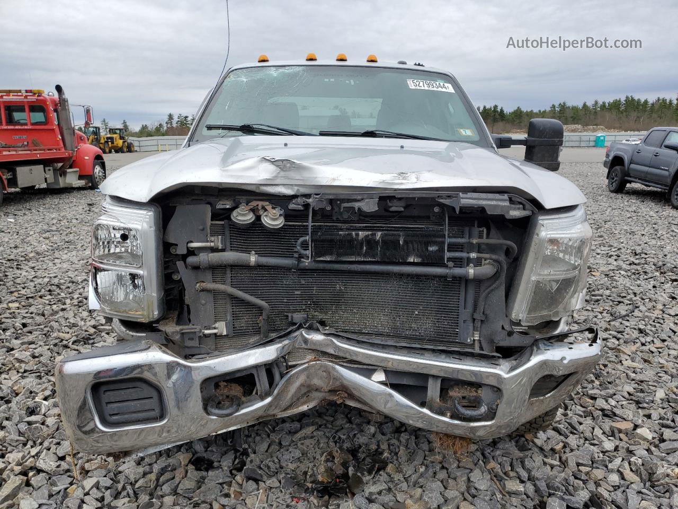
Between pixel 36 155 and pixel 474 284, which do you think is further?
pixel 36 155

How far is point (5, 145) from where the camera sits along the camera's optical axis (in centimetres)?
1039

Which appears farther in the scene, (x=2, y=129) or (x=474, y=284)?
(x=2, y=129)

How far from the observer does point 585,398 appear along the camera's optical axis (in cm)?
306

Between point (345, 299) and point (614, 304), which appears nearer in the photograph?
point (345, 299)

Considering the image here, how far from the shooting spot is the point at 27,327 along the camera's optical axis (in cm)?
397

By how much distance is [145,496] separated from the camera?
7.31 ft

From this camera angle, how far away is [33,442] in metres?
2.55

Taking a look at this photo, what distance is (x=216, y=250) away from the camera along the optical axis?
2.19 m

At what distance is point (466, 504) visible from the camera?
7.18 feet

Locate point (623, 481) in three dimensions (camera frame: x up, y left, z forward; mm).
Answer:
(-1074, -1348, 2338)

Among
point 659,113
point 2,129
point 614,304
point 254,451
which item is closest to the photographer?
point 254,451

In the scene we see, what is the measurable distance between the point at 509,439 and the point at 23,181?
11.6 m

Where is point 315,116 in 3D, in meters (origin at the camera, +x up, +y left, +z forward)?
(0.91, 0.16, 3.26)

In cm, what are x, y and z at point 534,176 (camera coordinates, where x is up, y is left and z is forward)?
(36, -91, 229)

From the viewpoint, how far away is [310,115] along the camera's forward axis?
10.7ft

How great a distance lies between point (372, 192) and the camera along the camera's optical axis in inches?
78.4

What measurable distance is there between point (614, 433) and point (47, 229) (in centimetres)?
845

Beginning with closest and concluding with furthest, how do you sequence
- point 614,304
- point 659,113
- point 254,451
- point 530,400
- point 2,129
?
1. point 530,400
2. point 254,451
3. point 614,304
4. point 2,129
5. point 659,113

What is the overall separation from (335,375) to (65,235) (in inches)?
281

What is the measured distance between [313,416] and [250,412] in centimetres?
92

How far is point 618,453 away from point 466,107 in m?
2.37

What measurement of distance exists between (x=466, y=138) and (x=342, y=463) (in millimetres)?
2120
